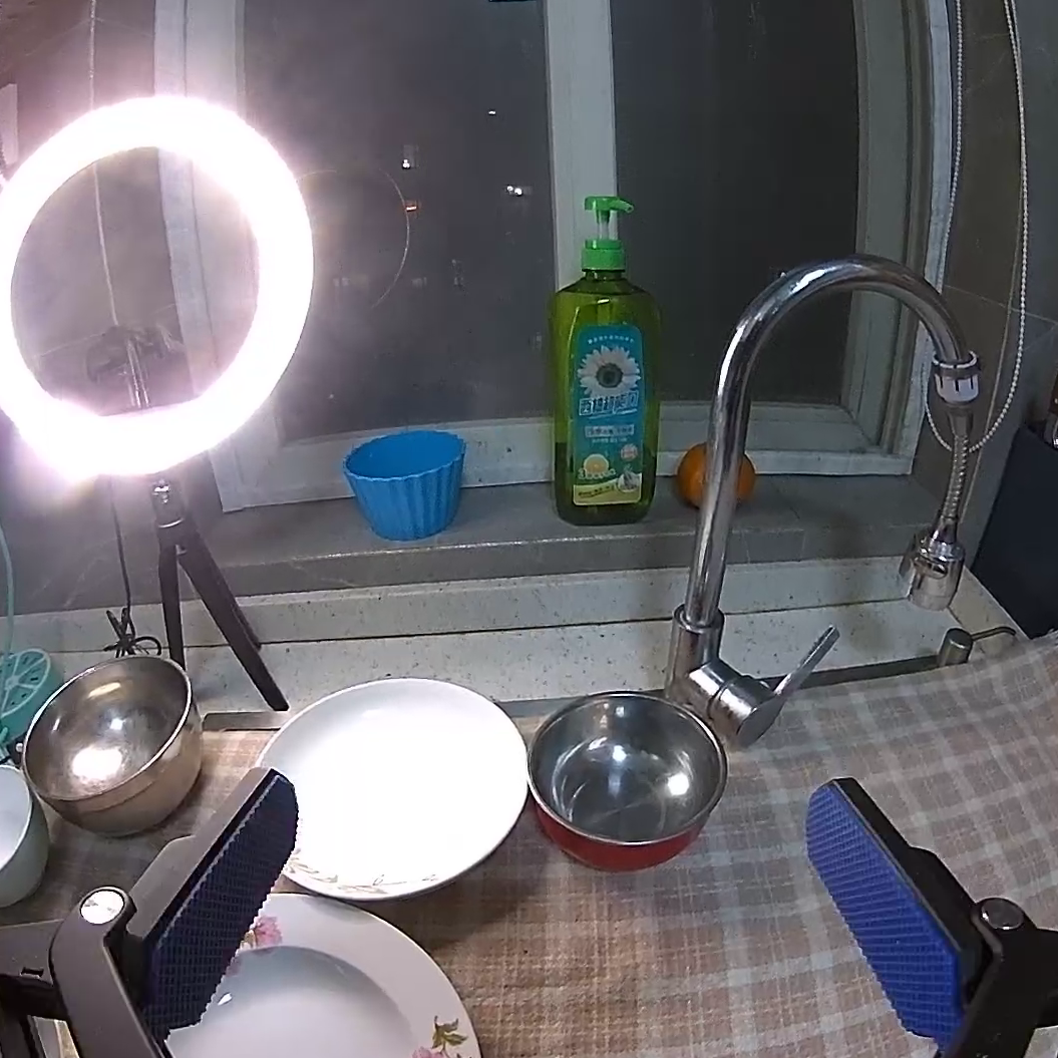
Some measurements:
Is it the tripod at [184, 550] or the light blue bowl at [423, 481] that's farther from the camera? The light blue bowl.
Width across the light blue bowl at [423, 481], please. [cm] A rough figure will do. 10 centimeters.
